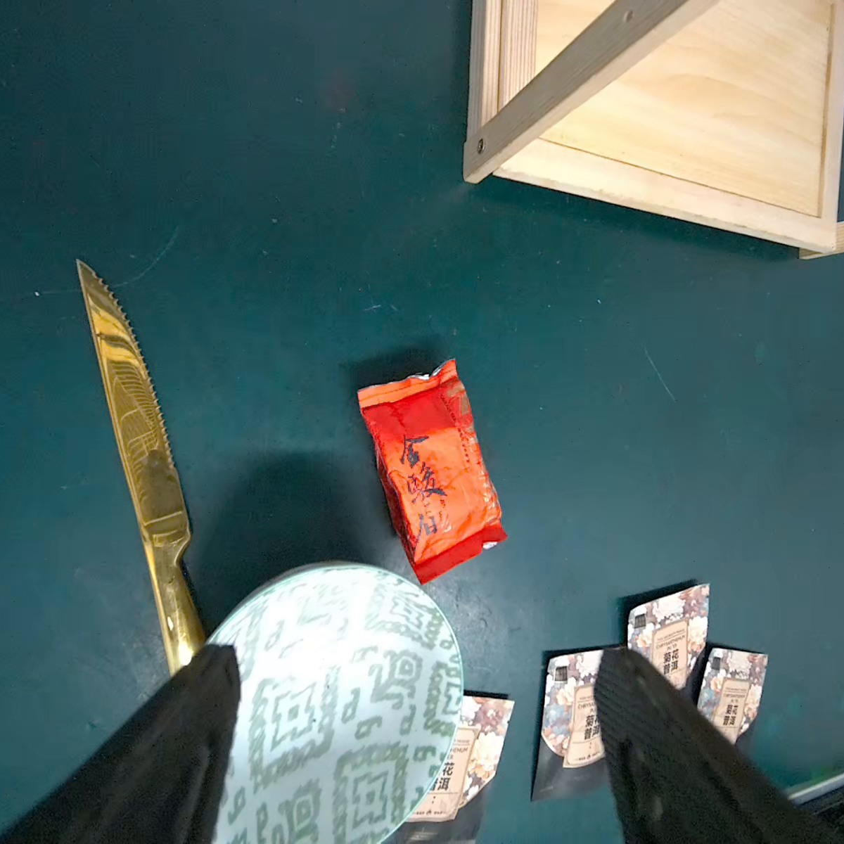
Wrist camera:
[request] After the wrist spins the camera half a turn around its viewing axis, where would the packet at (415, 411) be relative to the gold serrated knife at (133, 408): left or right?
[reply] Left.
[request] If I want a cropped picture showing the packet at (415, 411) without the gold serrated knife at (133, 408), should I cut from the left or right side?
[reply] Left.
